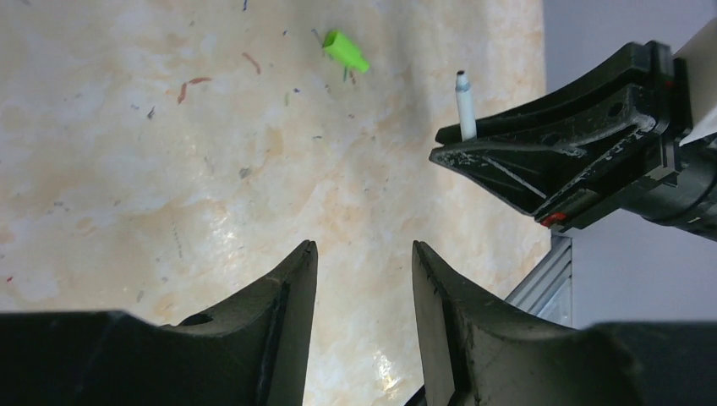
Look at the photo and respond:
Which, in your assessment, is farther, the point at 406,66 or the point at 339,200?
the point at 406,66

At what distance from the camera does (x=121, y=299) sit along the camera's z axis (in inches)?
7.19

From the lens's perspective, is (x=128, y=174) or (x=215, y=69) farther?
(x=215, y=69)

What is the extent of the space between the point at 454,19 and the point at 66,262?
1.149 feet

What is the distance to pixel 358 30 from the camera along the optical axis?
0.878 ft

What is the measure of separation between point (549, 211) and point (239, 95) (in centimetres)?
20.1

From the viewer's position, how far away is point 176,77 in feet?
0.621

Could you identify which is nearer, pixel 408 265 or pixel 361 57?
pixel 361 57

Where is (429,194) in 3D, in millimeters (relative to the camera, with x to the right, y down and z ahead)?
(62, -8, 347)

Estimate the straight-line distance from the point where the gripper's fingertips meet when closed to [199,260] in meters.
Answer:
0.112

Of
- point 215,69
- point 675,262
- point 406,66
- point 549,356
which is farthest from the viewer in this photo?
point 675,262

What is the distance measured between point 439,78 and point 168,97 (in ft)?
0.773

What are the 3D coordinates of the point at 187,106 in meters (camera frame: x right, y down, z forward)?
(-0.095, -0.051, 0.195)

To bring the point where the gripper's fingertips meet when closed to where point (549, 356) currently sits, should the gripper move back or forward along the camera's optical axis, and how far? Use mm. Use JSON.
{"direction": "back", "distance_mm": 105}

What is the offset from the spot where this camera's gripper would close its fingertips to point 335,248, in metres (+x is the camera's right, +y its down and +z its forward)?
(-0.022, 0.015, 0.126)

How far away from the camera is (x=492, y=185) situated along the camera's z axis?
0.244 m

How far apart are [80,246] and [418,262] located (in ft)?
0.517

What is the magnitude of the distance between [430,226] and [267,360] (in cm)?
29.7

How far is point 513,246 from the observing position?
1.585 feet

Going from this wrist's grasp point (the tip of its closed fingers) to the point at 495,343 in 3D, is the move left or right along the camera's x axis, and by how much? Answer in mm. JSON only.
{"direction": "right", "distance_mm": 19}

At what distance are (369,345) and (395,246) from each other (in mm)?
87

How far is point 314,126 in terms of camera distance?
0.251 m

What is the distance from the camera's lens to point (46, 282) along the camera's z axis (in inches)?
6.38

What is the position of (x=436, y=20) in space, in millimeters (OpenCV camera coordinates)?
(65, -165, 328)

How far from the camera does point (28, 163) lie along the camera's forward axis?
0.154 metres

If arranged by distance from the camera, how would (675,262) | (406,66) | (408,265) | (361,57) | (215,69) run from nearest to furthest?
(215,69), (361,57), (406,66), (408,265), (675,262)

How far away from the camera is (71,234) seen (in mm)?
167
